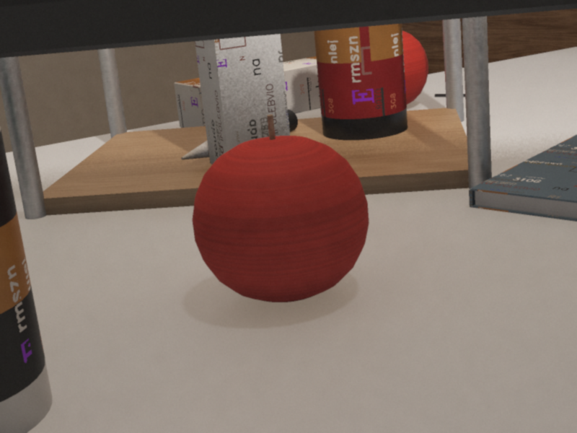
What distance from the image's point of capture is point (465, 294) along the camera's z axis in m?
0.378

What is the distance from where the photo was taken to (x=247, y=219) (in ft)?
1.158

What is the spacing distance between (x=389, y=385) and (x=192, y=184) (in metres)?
0.272

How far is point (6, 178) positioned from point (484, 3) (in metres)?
0.181

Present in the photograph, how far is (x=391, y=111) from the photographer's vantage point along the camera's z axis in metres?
0.623

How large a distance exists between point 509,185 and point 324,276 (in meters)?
0.165

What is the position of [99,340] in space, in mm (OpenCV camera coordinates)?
(-77, 51, 369)

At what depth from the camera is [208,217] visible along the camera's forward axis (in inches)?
14.34

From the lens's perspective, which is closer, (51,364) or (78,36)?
(78,36)

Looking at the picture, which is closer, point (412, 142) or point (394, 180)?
point (394, 180)

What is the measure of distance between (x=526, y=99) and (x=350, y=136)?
0.687 feet

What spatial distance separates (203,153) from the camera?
1.953ft

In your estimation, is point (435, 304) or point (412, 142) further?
point (412, 142)

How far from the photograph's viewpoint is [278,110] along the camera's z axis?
568mm

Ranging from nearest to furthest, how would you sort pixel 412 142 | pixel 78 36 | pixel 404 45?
pixel 78 36
pixel 412 142
pixel 404 45

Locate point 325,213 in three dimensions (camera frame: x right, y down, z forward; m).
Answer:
(0.015, -0.001, 0.356)

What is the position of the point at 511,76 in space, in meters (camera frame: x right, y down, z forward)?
(0.216, -0.136, 0.877)

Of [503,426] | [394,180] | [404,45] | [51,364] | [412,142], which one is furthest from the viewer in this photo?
[404,45]

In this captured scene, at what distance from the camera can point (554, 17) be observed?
3998mm

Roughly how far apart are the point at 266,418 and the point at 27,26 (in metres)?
0.162

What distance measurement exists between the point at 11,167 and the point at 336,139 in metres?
0.258

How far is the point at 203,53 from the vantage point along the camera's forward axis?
56.4 centimetres

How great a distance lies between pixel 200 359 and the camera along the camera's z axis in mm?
343
